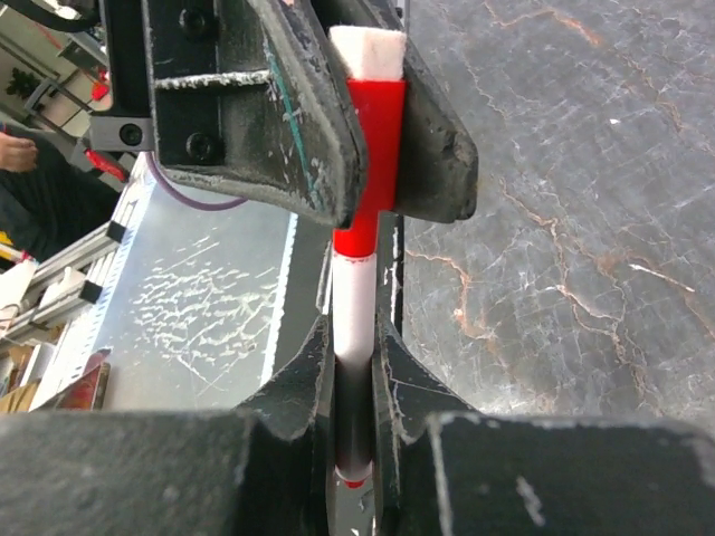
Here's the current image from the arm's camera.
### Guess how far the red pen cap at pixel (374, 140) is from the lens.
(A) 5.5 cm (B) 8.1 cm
B

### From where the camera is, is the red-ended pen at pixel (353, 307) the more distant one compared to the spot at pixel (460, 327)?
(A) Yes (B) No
B

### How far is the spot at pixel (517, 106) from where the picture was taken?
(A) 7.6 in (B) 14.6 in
B

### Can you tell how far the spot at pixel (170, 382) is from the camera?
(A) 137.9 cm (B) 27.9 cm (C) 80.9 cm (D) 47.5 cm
D

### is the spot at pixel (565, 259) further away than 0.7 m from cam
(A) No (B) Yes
A

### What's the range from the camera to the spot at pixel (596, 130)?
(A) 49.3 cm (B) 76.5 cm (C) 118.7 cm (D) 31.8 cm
D

